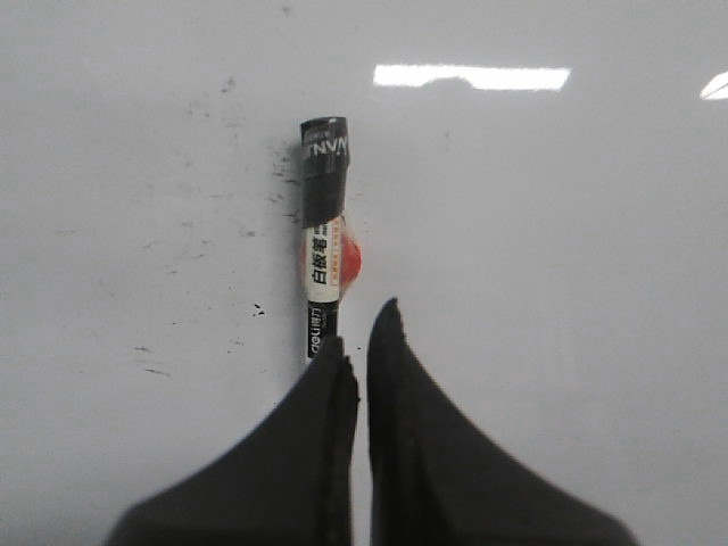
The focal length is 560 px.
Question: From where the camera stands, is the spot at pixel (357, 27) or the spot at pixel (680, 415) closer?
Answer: spot at pixel (357, 27)

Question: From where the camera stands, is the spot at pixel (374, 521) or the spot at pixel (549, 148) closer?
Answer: spot at pixel (374, 521)

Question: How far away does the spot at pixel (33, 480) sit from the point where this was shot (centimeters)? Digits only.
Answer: 29.5

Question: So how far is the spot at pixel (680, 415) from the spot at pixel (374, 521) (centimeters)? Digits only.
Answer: 27.5

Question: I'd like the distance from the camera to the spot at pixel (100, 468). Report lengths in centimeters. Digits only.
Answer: 29.6

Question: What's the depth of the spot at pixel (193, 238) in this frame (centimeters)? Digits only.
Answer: 26.8

